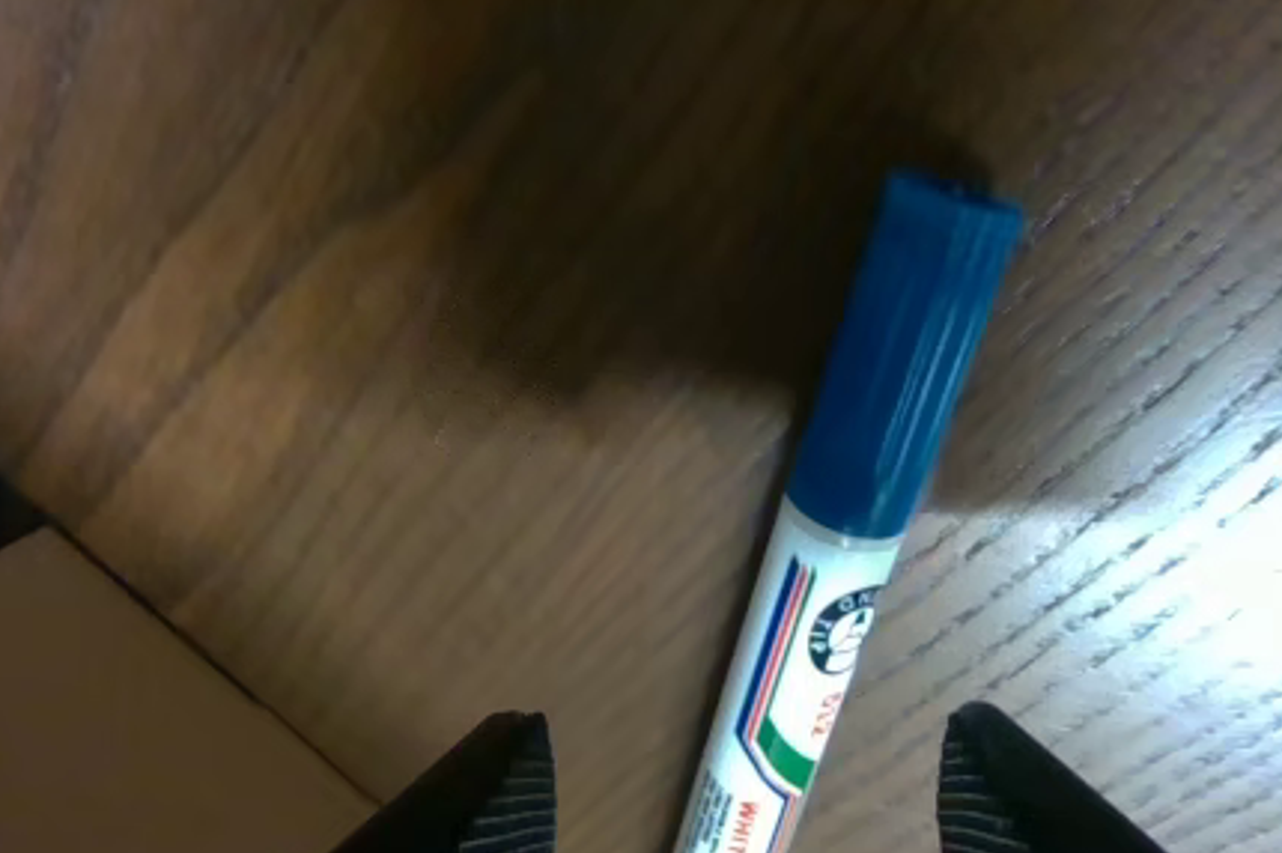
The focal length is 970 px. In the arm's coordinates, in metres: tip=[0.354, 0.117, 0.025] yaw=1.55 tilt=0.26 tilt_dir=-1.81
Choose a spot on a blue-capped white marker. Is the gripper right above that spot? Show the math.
Blue-capped white marker: pixel (943, 237)
Going straight down, the gripper lands at: (788, 648)
Offset right in the picture ≈ 0.014 m
Offset up in the picture ≈ 0.049 m
Picture right, in the arm's axes = (cos(yaw), sin(yaw)) = (cos(1.55), sin(1.55)) = (0.021, 1.000)
Picture up, in the arm's axes = (-sin(yaw), cos(yaw)) = (-1.000, 0.021)
Move = offset right * picture right + offset up * picture up = 0.014 * (0.021, 1.000) + 0.049 * (-1.000, 0.021) = (-0.049, 0.015) m
Target = tip + move = (0.354, 0.117) + (-0.049, 0.015) = (0.305, 0.132) m
Length of the move = sqrt((-0.049)^2 + 0.015^2) = 0.051 m
Lined up (within 0.02 m)? 0.051 >= 0.02, so no
